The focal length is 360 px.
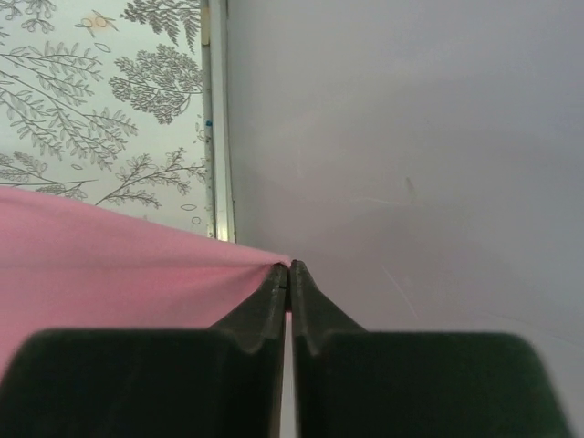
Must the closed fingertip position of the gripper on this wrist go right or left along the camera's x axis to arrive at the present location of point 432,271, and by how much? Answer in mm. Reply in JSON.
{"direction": "right", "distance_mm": 68}

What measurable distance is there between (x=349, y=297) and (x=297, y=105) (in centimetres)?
13.4

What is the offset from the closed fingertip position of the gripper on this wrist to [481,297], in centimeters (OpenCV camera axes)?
(8.2, 1.2, 0.3)

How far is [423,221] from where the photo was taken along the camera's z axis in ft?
0.568

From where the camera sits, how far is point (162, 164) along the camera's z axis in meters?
0.256

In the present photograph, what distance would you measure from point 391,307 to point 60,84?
24.0cm

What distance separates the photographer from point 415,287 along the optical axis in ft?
0.580

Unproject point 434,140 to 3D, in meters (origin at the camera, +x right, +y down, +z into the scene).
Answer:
(0.067, -0.039, 0.168)

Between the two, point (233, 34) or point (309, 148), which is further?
point (233, 34)

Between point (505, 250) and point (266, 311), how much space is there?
10.7cm

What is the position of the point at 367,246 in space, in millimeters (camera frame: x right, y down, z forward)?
(42, 13, 201)

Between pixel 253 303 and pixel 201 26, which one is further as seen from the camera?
pixel 201 26

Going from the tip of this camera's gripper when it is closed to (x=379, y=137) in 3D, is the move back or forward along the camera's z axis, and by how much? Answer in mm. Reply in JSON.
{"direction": "forward", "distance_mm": 44}

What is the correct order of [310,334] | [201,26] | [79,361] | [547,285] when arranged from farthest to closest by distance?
[201,26]
[547,285]
[310,334]
[79,361]

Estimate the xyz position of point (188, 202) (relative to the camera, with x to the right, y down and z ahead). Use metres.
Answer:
(-0.077, -0.016, 0.265)

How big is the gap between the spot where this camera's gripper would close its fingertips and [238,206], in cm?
16.6

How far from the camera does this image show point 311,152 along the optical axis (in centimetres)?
23.7

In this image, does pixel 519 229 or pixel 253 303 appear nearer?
pixel 253 303

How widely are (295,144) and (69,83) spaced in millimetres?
150

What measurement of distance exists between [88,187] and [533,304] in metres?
0.246

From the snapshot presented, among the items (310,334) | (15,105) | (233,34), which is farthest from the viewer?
(233,34)

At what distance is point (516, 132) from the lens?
14.0cm

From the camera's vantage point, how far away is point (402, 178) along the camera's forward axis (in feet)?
0.598

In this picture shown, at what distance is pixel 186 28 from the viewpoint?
0.275 metres

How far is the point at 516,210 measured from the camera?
14.1cm

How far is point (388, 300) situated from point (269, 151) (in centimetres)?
14.7

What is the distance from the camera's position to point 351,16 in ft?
0.685
